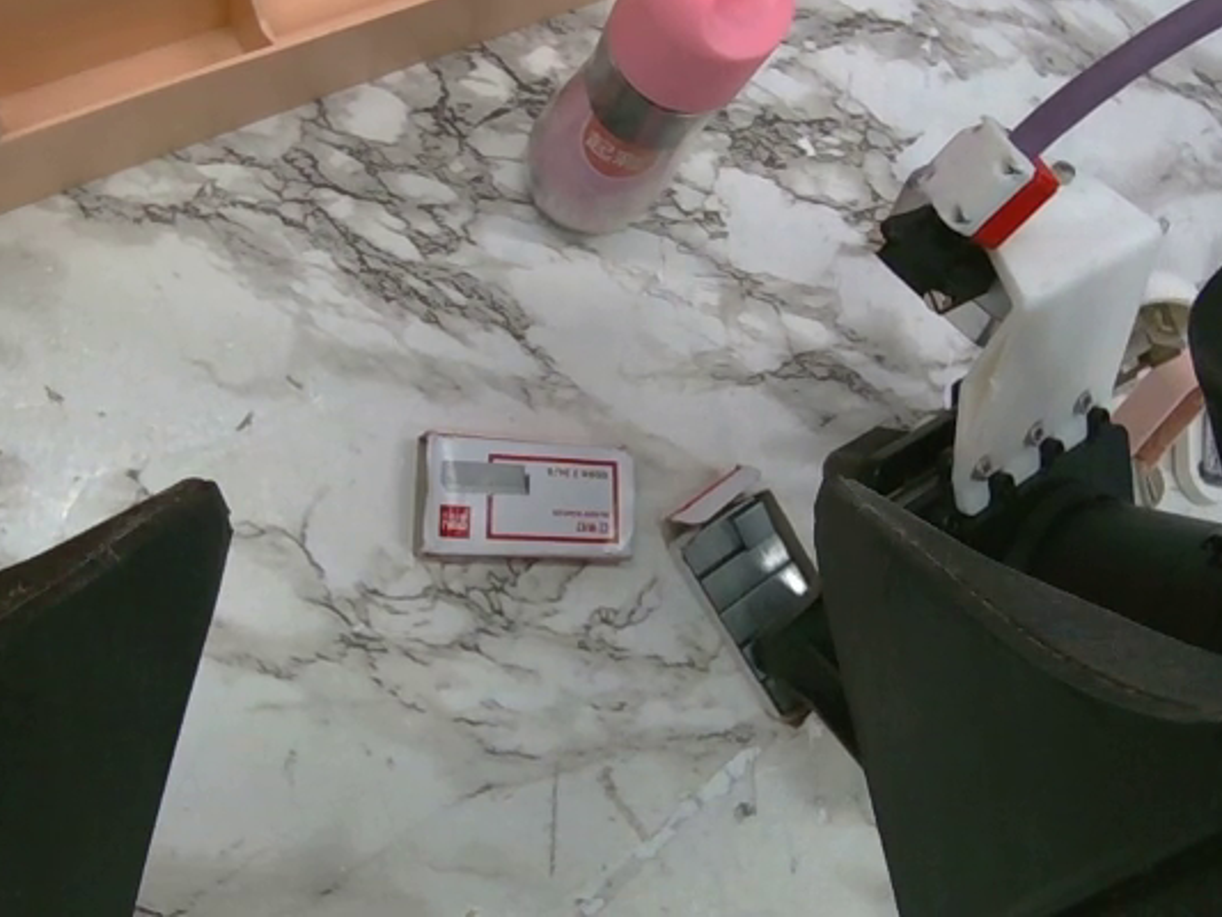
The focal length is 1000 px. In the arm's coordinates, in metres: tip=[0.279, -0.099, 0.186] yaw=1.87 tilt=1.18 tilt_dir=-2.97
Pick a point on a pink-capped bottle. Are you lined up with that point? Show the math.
Pink-capped bottle: at (702, 12)
Where the gripper would land, going straight down: (367, 591)
Error right in the picture ≈ 0.055 m
Error up in the picture ≈ 0.128 m
Picture right, in the arm's axes = (cos(yaw), sin(yaw)) = (cos(1.87), sin(1.87)) = (-0.295, 0.956)
Picture up, in the arm's axes = (-sin(yaw), cos(yaw)) = (-0.956, -0.295)
Move = error right · picture right + error up · picture up = 0.055 · (-0.295, 0.956) + 0.128 · (-0.956, -0.295) = (-0.139, 0.015) m
Goal = tip + move = (0.279, -0.099) + (-0.139, 0.015) = (0.140, -0.084) m
Length of the move = √((-0.139)² + 0.015²) = 0.140 m
Lined up (within 0.02 m)? 0.140 ≥ 0.02, so no
